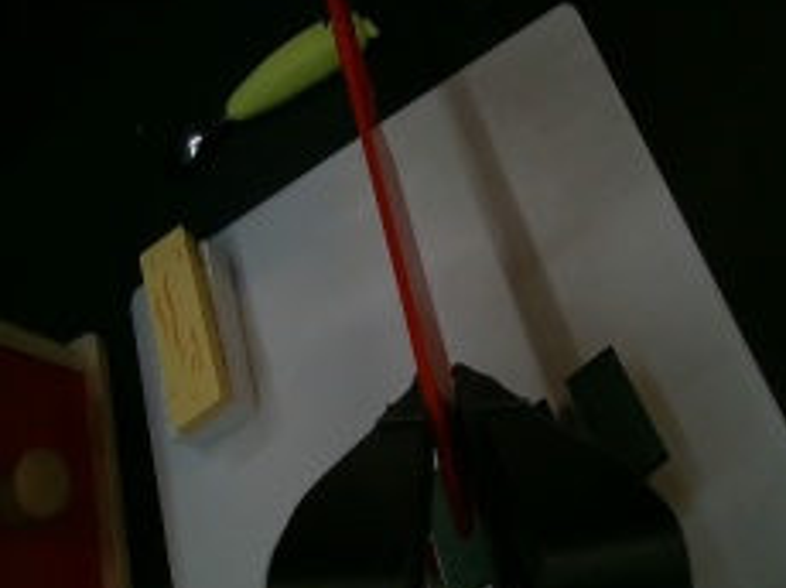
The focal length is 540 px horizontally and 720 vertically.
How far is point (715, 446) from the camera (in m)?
0.24
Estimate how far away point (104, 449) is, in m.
0.30
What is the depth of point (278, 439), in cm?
28.4
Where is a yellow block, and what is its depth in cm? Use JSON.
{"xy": [179, 302], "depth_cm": 28.3}
